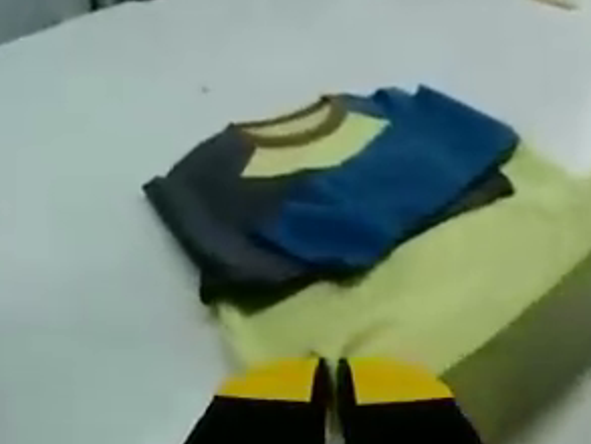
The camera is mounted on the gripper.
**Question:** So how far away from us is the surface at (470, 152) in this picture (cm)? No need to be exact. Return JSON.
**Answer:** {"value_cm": 38}

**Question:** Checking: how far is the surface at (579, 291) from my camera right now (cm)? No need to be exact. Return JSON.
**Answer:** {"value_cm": 27}

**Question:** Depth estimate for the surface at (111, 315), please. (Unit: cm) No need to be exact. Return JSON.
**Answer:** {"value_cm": 27}

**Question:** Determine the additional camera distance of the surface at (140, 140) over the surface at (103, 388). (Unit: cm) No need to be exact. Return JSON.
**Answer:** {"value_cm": 20}

